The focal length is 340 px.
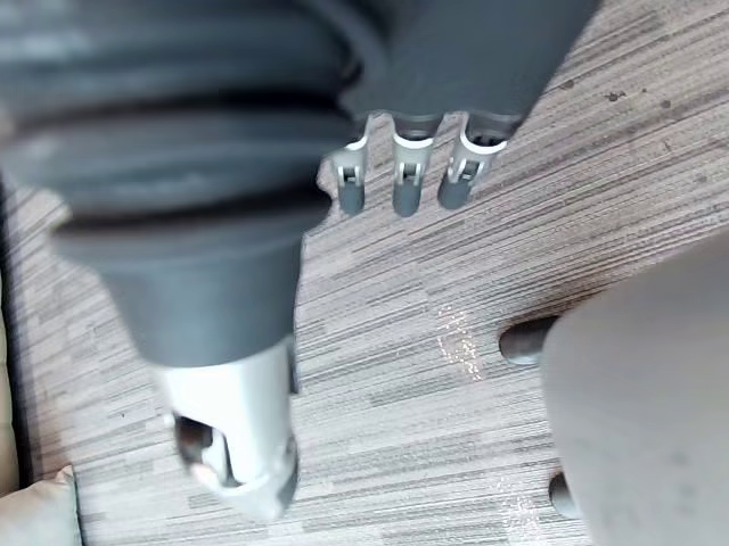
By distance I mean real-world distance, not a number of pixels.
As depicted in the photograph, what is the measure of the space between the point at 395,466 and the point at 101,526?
79.1 cm

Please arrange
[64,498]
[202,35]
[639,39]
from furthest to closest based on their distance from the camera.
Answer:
[64,498] > [639,39] > [202,35]

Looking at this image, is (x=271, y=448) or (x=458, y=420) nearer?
(x=271, y=448)

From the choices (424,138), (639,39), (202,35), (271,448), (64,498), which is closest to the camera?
(202,35)

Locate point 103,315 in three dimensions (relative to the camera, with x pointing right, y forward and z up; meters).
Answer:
(-0.650, 0.877, -0.076)

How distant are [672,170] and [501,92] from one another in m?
0.542

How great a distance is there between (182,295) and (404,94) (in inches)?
2.24

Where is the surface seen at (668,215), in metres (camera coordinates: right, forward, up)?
(0.402, 0.437, 0.091)

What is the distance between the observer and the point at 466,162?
136 mm

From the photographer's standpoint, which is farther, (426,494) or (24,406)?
(24,406)

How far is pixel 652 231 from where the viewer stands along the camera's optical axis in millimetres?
442

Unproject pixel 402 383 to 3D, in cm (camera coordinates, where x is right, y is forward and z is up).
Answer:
(7.6, 55.8, -16.0)

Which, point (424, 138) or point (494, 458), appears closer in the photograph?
point (424, 138)

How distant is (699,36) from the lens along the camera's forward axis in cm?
44.0

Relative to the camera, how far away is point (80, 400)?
0.884 meters

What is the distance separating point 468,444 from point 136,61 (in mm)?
580

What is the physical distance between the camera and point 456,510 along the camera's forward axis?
521 mm

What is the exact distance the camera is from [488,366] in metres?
0.509

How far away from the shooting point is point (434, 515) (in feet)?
1.748

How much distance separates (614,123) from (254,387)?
0.606 m

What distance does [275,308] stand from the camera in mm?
61

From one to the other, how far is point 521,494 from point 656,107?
22.28 inches

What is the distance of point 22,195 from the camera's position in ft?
3.529
